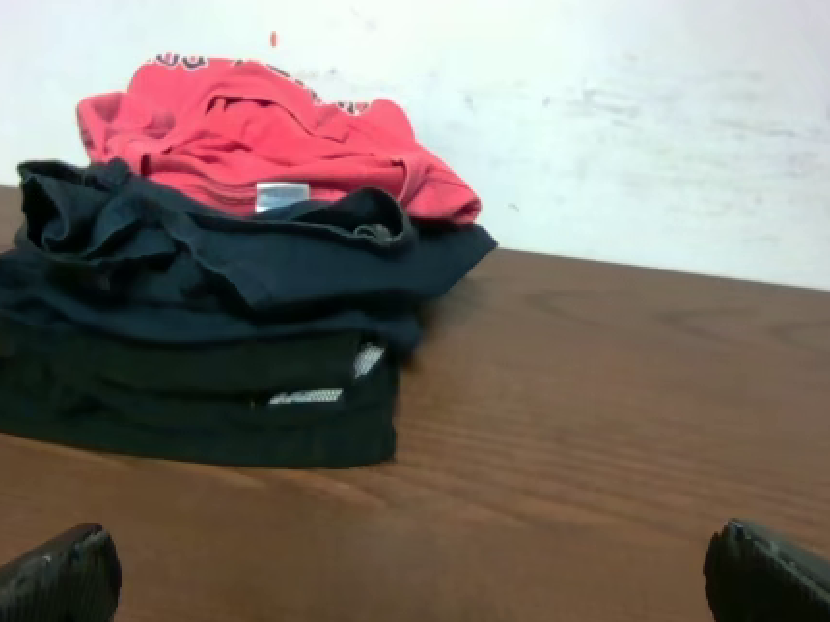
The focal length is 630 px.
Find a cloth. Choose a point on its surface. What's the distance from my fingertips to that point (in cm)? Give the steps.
Where the fingertips would meet: pixel (410, 555), depth ≈ 9.5 cm
Cloth: pixel (215, 126), depth ≈ 41.0 cm
Ahead = object depth − fingertip depth = 41.0 − 9.5 = 31.5 cm
Right of the fingertips ≈ -13.1 cm
Down from the fingertips ≈ -16.9 cm
Total distance = √(ahead² + right² + down²) = √(31.5² + (-13.1)² + (-16.9)²) = 38.1 cm
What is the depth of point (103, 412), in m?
0.34
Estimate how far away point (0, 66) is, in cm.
58.2
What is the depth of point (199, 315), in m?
0.34
